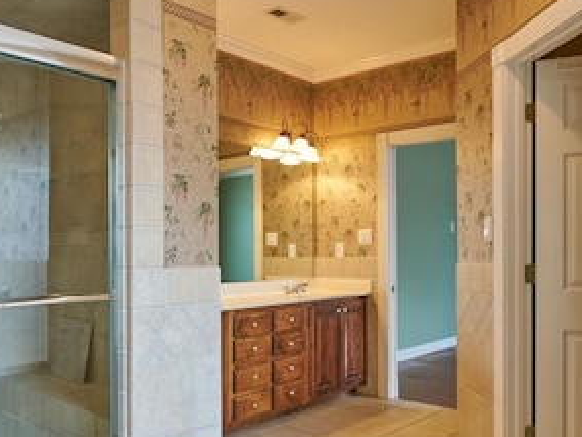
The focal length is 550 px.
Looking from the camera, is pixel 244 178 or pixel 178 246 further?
pixel 244 178

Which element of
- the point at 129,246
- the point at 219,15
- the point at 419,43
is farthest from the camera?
the point at 419,43

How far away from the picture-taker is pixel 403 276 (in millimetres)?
6394

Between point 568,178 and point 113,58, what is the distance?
2053 mm

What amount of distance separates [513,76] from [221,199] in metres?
2.38

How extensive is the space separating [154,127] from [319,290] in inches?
112

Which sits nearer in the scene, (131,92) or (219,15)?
(131,92)

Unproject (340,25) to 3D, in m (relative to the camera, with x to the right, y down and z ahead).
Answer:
(0.31, -1.31, 4.02)

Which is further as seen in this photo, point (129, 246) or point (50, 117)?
point (50, 117)

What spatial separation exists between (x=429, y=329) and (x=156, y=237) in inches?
207

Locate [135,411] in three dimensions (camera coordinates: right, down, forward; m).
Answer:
(-0.60, 0.74, 2.02)

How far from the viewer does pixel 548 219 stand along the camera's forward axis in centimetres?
270

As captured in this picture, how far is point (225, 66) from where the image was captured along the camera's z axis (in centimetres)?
430

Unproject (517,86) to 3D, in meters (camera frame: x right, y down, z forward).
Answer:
(1.02, -0.59, 2.75)

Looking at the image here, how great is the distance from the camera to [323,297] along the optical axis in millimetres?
4323

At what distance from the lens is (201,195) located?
2.34 meters

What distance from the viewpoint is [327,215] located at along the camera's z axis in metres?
4.98

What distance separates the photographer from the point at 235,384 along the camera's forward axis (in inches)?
141

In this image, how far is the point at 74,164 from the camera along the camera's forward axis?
2.52 m

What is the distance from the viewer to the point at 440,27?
417cm

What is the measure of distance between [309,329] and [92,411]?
2144mm

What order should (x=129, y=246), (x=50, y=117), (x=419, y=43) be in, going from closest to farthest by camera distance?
(x=129, y=246) < (x=50, y=117) < (x=419, y=43)

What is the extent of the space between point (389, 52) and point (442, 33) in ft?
1.51
